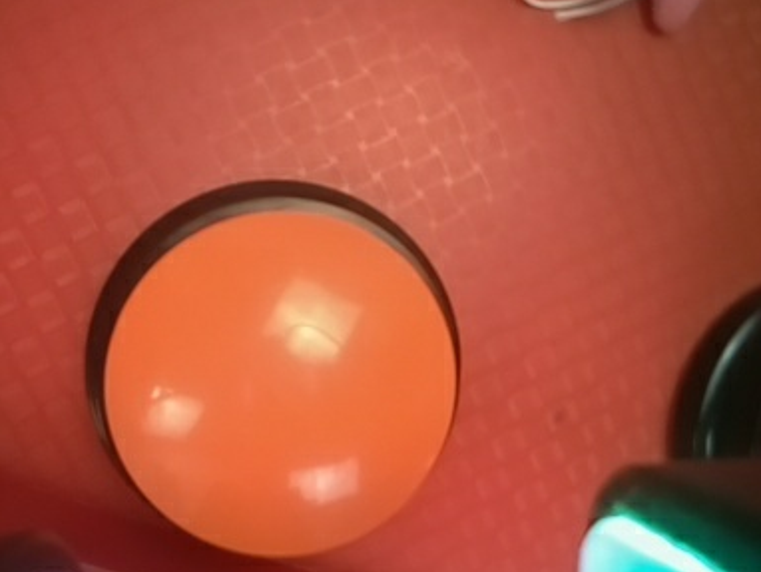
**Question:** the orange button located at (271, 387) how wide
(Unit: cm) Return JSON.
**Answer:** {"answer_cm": 7.5}

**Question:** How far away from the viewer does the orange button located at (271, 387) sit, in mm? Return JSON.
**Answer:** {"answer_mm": 131}

